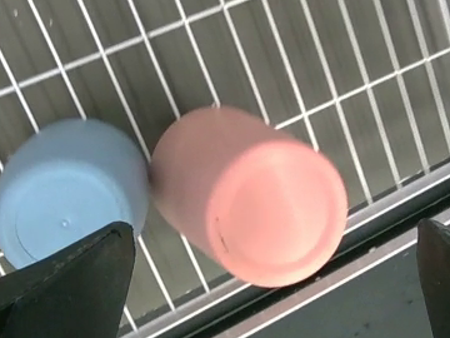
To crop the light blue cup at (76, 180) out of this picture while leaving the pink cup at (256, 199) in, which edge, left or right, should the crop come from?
left
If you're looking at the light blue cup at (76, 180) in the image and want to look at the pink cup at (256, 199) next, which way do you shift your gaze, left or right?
right
